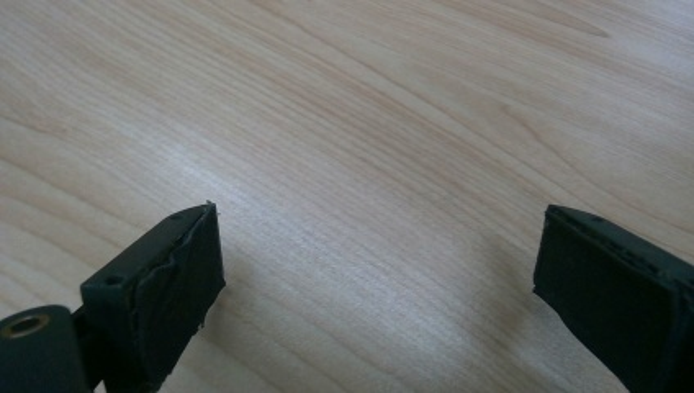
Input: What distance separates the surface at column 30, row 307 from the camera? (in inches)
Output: about 3.9 inches
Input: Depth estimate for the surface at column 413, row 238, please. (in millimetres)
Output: about 111 millimetres
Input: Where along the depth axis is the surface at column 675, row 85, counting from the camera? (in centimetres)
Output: about 13.7 centimetres
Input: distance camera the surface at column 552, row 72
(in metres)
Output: about 0.138 metres
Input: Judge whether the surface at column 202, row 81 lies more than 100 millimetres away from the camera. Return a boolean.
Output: true
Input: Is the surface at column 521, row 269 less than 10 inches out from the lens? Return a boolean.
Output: true
